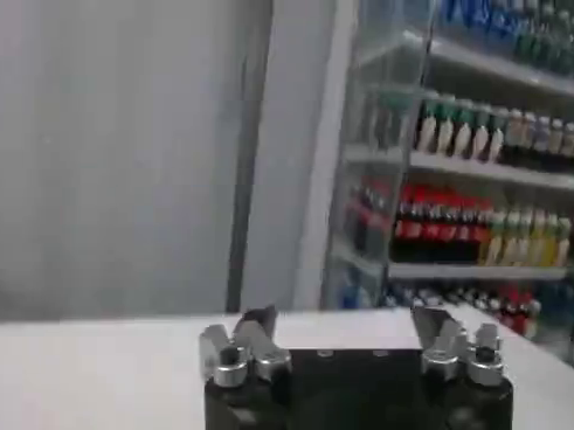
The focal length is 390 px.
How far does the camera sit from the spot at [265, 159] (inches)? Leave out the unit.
64.4
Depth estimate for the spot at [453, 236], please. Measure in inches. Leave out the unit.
49.0
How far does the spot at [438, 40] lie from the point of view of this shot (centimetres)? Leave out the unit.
115.5
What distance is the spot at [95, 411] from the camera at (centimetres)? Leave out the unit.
39.6
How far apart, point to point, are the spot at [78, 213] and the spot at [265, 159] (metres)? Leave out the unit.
0.728
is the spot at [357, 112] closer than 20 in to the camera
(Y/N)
N
